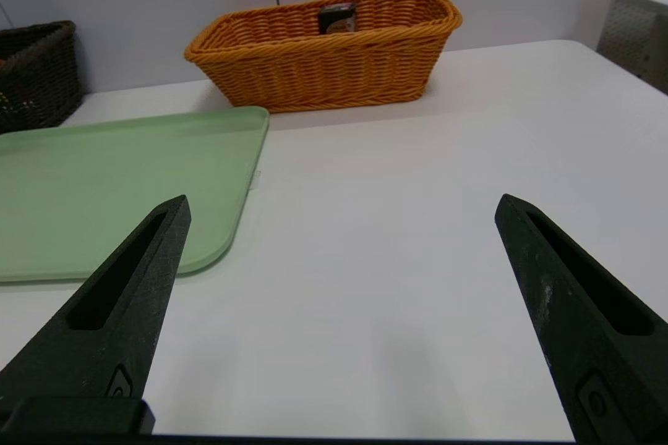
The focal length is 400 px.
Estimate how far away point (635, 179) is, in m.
0.299
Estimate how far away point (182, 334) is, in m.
0.244
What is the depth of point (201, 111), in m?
0.524
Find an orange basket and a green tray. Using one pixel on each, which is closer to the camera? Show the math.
Orange basket: at (282, 68), depth ~ 42.4 cm
Green tray: at (21, 217), depth ~ 37.3 cm
Comparison: 37.3 < 42.4
Closer to the camera: green tray
